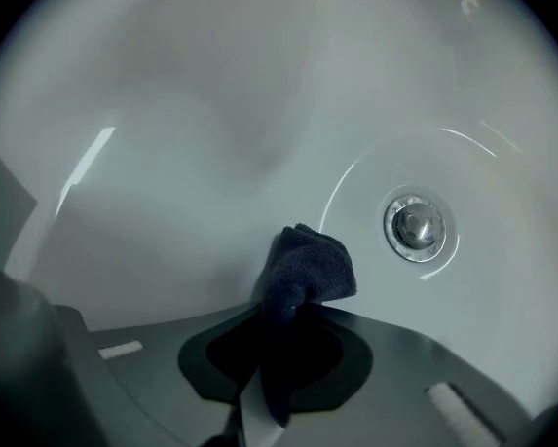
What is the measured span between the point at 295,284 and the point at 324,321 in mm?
26

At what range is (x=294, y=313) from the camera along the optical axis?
0.08 m

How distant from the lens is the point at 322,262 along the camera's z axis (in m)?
0.09

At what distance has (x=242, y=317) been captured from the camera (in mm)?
75

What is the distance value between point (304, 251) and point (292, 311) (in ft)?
0.12

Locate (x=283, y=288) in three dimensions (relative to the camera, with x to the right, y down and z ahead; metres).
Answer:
(0.003, 0.038, 0.080)

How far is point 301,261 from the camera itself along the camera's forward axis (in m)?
0.09

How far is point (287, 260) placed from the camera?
92 millimetres

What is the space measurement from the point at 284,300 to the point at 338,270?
0.04 metres

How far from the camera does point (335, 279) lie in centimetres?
8.8

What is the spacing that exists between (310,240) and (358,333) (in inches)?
2.45

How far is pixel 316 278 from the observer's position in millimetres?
85

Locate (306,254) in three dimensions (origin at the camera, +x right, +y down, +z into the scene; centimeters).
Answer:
(1.7, 2.0, 9.1)

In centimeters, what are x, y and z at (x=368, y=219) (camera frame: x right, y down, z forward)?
(8.5, -0.4, 12.7)

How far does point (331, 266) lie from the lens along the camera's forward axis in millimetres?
87

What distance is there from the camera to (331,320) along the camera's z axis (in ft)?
0.21
